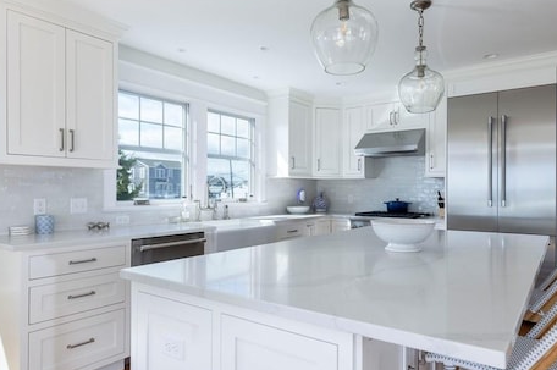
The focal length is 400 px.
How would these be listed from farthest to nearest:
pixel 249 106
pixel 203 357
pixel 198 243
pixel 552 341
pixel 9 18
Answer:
pixel 249 106
pixel 198 243
pixel 9 18
pixel 203 357
pixel 552 341

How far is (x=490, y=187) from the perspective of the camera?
3586 mm

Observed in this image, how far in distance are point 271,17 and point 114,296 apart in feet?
7.05

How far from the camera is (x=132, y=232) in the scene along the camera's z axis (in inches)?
115

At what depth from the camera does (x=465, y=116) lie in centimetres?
380

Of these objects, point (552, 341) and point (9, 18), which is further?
point (9, 18)

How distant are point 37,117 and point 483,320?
9.03 feet

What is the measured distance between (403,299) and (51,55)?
2.68 meters

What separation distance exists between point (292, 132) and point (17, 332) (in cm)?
333

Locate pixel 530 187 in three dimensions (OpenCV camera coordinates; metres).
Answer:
(2.26, 0.02, 3.36)

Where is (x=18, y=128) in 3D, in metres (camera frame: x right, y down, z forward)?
(-1.56, -0.34, 2.58)

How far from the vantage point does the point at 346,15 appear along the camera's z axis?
59.2 inches

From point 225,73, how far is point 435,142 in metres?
2.36

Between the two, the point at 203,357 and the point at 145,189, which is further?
the point at 145,189

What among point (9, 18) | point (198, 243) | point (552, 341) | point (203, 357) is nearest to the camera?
point (552, 341)

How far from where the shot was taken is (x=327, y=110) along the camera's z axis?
5.19 meters

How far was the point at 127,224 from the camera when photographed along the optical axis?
347 centimetres

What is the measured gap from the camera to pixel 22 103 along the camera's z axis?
2.60 m

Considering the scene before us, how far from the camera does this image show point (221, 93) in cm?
439

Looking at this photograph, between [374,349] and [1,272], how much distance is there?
2.34 m

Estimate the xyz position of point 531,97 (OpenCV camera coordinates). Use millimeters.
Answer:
(2301, -799, 3420)

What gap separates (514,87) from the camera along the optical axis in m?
3.53

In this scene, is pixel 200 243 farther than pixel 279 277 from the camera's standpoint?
Yes
